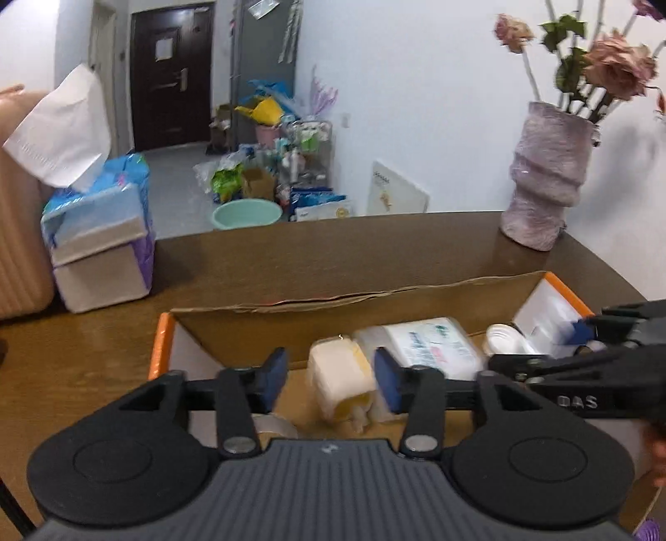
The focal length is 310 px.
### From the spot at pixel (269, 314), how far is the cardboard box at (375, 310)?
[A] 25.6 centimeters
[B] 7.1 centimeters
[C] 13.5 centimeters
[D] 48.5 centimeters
B

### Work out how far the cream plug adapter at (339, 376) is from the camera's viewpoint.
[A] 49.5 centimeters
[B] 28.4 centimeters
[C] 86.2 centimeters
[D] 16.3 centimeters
D

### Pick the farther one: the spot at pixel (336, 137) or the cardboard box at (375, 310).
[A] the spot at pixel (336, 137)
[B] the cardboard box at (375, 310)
A

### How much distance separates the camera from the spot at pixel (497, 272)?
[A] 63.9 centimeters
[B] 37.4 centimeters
B

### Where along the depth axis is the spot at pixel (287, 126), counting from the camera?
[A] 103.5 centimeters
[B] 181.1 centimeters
B

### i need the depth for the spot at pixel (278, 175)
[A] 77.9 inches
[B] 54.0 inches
A

